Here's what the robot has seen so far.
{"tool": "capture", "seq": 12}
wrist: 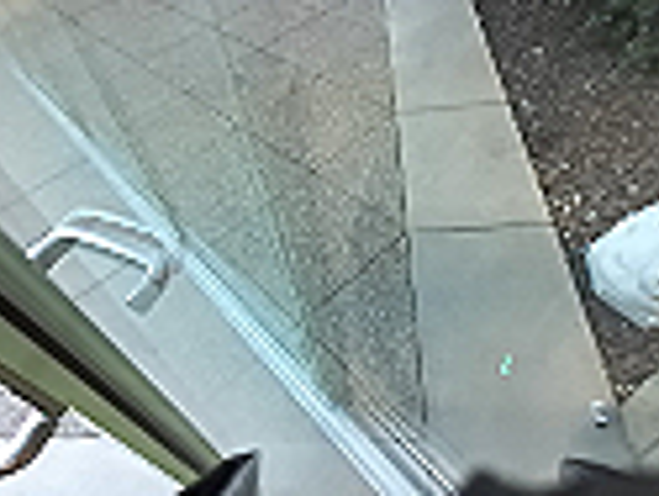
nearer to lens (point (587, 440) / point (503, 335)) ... point (587, 440)
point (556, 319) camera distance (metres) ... 1.28
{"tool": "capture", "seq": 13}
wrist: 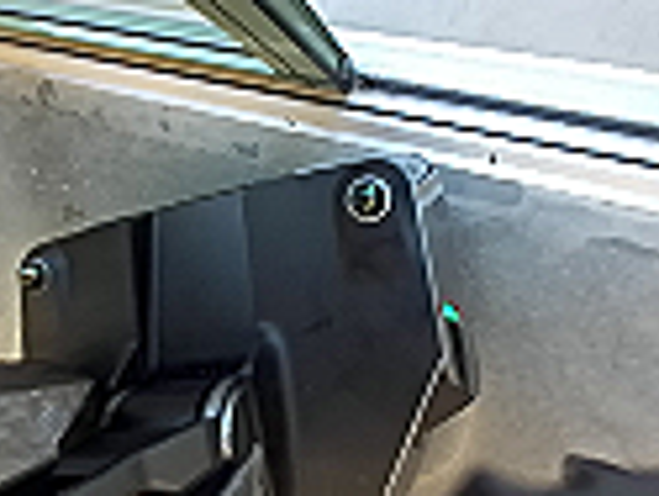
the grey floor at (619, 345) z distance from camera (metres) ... 0.70
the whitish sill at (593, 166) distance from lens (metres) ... 0.70
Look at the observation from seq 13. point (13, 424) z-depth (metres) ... 0.46
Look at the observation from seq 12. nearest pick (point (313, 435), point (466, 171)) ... point (313, 435)
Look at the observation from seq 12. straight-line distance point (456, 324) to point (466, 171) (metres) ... 0.59
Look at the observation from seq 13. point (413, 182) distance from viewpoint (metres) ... 0.54
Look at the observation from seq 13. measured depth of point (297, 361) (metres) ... 0.57
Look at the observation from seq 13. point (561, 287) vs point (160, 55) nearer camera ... point (561, 287)
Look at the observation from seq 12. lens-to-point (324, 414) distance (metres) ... 1.28
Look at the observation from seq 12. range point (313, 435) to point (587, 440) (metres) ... 0.67
